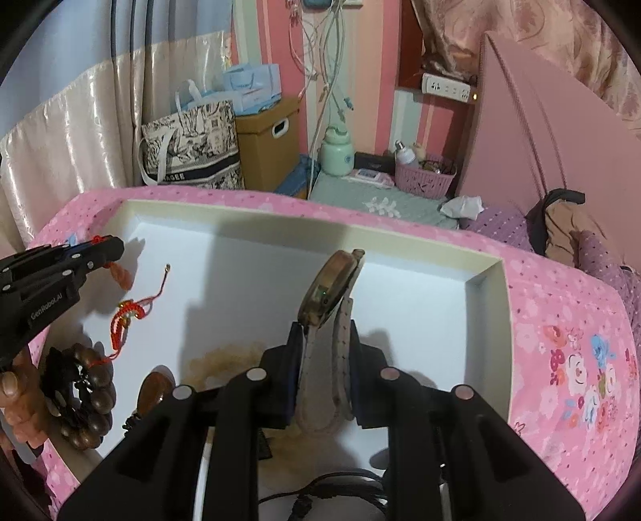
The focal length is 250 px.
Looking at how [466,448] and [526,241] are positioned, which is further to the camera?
[526,241]

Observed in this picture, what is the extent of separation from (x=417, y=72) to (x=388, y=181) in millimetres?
378

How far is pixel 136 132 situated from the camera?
1.291ft

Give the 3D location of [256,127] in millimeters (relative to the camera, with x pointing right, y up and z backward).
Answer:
(-166, 345, -544)

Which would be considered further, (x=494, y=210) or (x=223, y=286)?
(x=494, y=210)

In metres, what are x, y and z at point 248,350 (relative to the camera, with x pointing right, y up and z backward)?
(-0.043, -0.051, -0.134)

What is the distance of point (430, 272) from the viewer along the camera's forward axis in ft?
0.533

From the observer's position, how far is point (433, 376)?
12.9cm

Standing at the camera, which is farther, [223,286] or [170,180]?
[170,180]

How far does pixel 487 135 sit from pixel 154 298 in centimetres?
75.5

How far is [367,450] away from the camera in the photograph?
0.105m

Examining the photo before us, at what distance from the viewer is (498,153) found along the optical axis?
50.1 centimetres

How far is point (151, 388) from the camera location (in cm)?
10.9

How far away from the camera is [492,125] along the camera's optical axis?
1.504ft

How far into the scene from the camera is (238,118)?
1.718 ft

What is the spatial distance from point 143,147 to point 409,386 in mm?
676

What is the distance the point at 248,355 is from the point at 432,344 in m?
0.113
